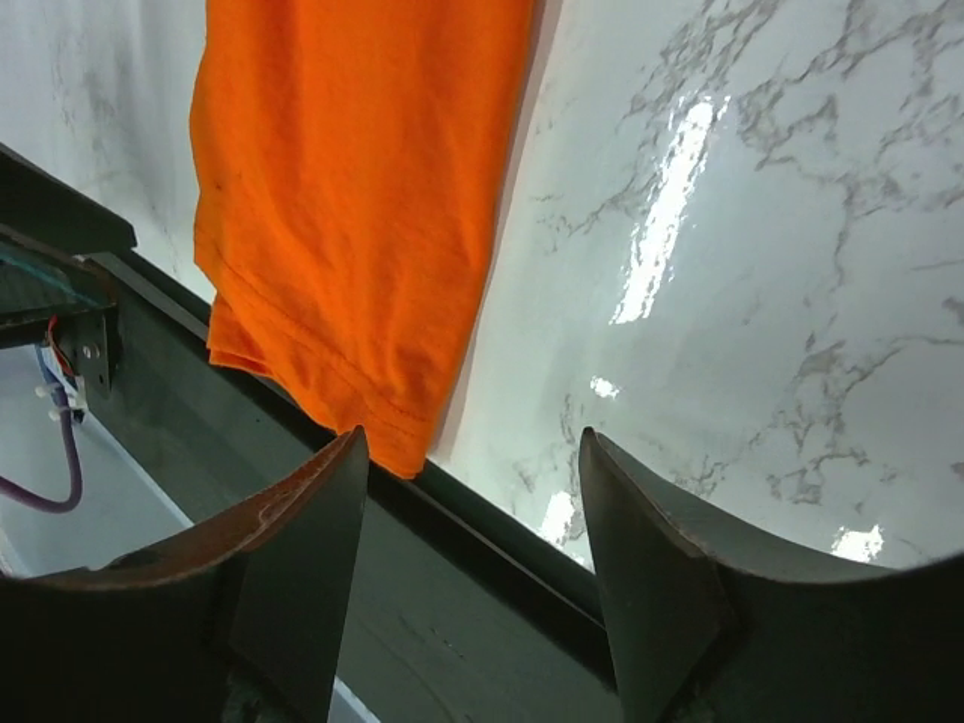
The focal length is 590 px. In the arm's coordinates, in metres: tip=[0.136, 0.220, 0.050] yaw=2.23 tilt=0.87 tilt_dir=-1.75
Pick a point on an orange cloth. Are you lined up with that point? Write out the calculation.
Orange cloth: at (353, 121)
Going straight down, the gripper lands at: (556, 403)
Offset right in the picture ≈ -0.073 m
Offset up in the picture ≈ 0.086 m
Picture right, in the arm's axes = (cos(yaw), sin(yaw)) = (cos(2.23), sin(2.23)) = (-0.612, 0.790)
Picture up, in the arm's axes = (-sin(yaw), cos(yaw)) = (-0.790, -0.612)
Move = offset right * picture right + offset up * picture up = -0.073 * (-0.612, 0.790) + 0.086 * (-0.790, -0.612) = (-0.023, -0.110) m
New position = tip + move = (0.136, 0.220) + (-0.023, -0.110) = (0.113, 0.110) m
Distance to move = sqrt((-0.023)^2 + (-0.110)^2) = 0.112 m
Lined up (within 0.02 m)? 0.112 >= 0.02, so no
